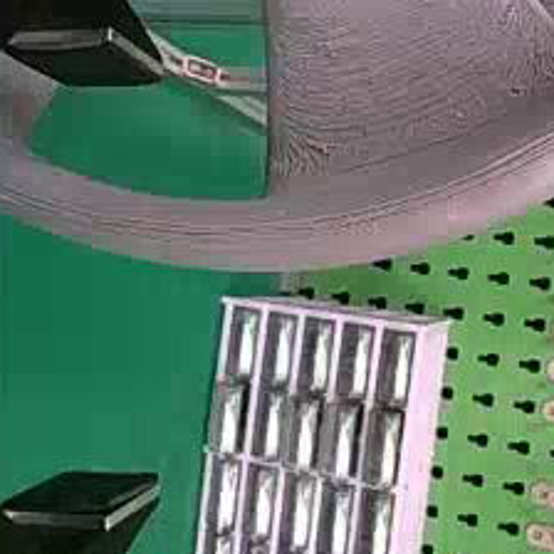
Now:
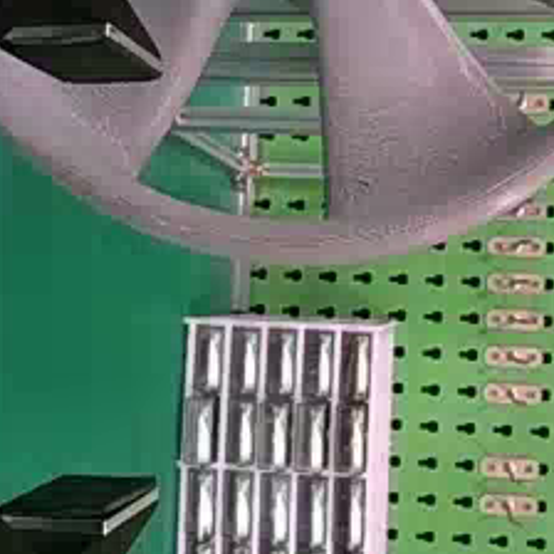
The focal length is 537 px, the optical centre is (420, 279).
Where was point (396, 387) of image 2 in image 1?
[446, 391]
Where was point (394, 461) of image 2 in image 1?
[436, 472]
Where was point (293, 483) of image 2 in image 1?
[317, 487]
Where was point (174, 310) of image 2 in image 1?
[210, 288]
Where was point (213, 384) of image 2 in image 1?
[245, 371]
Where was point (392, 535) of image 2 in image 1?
[426, 551]
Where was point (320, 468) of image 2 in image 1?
[346, 476]
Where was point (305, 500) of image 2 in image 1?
[328, 508]
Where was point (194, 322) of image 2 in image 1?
[231, 302]
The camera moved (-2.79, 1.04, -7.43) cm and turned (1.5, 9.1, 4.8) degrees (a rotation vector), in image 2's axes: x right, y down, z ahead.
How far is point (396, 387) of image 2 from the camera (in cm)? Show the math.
In image 1: (446, 391)
Lens distortion: small
Without the rotation = (446, 391) rotated by (-1.5, -9.1, -4.8) degrees = (370, 407)
Parallax in x = 370 - 396 = -26 px
Pixels from centre = 370 - 420 = -50 px
Depth = (focal length * move right - pixels from centre * move ahead) / parallax = (537 * (-2.79) - (-50) * (-7.43)) / (-26) = (-1498.23 - 371.5) / (-26) = -1869.73 / (-26) = 71.9 cm
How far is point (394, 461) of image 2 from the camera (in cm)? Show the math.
In image 1: (436, 472)
Lens distortion: small
Without the rotation = (436, 472) rotated by (-1.5, -9.1, -4.8) degrees = (367, 491)
Parallax in y = 491 - 461 = 30 px
Pixels from centre = 491 - 279 = 212 px
Depth = (focal length * move down - pixels from centre * move ahead) / parallax = (537 * 1.04 - 212 * (-7.43)) / 30 = (558.48 - (-1575.16)) / 30 = 2133.64 / 30 = 71.1 cm
